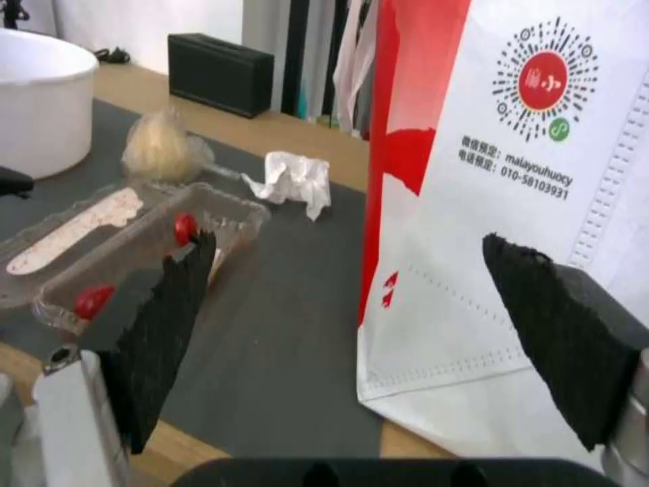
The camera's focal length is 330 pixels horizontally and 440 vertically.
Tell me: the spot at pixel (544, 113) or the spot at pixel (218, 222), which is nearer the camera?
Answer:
the spot at pixel (544, 113)
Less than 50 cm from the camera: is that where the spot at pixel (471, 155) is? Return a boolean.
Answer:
true
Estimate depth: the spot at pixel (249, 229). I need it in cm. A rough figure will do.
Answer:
~36 cm
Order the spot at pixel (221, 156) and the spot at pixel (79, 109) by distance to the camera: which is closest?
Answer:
the spot at pixel (79, 109)
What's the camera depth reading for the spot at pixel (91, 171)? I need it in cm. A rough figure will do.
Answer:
~42 cm
